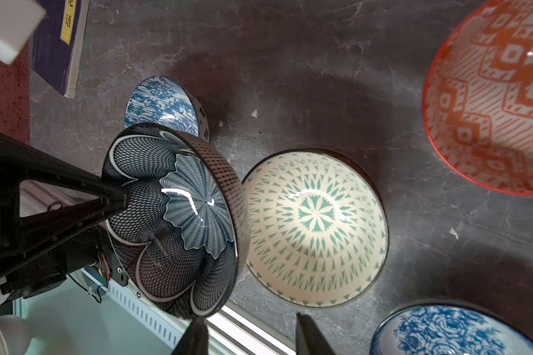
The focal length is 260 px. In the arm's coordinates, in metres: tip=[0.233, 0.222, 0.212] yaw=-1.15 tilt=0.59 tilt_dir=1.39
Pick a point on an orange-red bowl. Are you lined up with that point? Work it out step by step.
Orange-red bowl: at (530, 82)
Spot straight below the gripper: (335, 221)
Error right in the picture ≈ 0.123 m
Error up in the picture ≈ 0.105 m
Picture right, in the arm's axes = (cos(yaw), sin(yaw)) = (cos(-1.15), sin(-1.15)) = (0.408, -0.913)
Picture up, in the arm's axes = (-sin(yaw), cos(yaw)) = (0.913, 0.408)
Move = error right · picture right + error up · picture up = 0.123 · (0.408, -0.913) + 0.105 · (0.913, 0.408) = (0.146, -0.069) m
Target = tip + move = (0.233, 0.222) + (0.146, -0.069) = (0.379, 0.153) m
Length of the move = √(0.146² + (-0.069)²) = 0.161 m
Lined up (within 0.02 m)? 0.161 ≥ 0.02, so no
